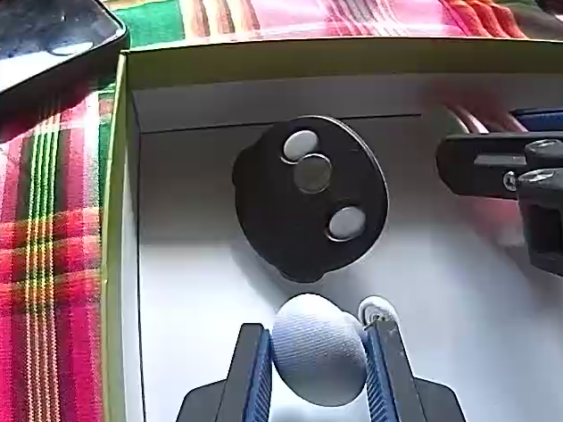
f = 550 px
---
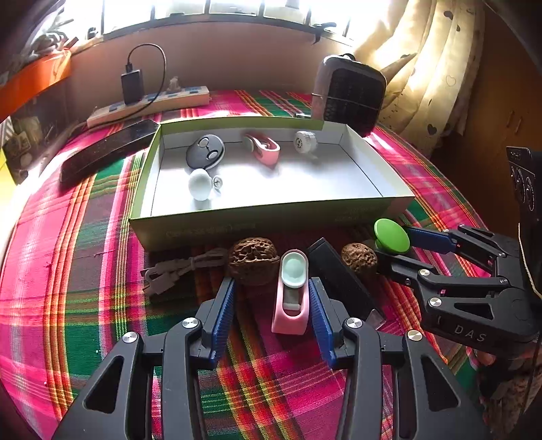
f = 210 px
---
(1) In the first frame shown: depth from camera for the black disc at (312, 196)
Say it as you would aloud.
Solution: Fifteen centimetres.
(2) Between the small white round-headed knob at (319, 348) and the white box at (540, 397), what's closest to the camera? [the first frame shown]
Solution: The small white round-headed knob.
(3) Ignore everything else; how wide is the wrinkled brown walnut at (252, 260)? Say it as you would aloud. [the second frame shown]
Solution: Three centimetres.
